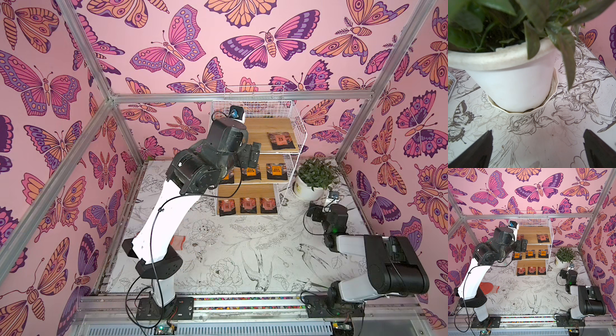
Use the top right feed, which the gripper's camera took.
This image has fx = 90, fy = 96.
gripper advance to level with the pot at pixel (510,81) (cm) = 3
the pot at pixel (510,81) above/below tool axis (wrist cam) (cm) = up by 4
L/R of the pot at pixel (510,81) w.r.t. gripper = left
